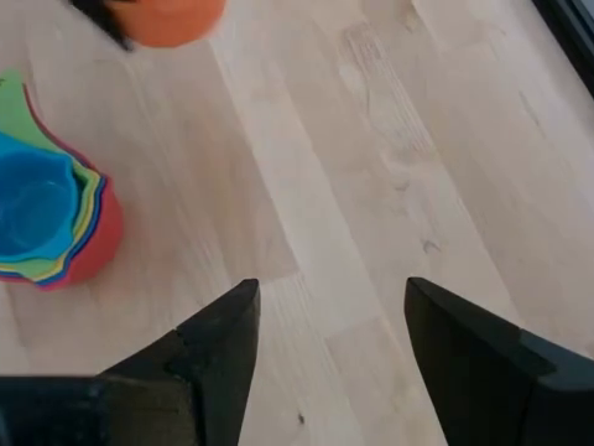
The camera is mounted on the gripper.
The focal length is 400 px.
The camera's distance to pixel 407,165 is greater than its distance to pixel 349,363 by 5 cm.
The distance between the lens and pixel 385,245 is 30 cm.
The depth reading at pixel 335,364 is 28 cm.
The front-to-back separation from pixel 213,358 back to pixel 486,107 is 28 cm.
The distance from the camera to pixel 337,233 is 30 cm.
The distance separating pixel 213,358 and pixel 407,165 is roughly 28 cm.
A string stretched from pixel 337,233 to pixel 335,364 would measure 9 cm.
